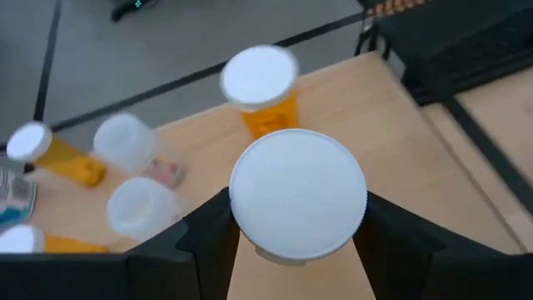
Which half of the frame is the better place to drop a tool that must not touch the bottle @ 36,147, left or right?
right
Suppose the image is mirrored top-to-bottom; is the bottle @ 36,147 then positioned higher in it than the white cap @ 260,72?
yes
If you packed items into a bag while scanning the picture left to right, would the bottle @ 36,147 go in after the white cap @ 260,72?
no
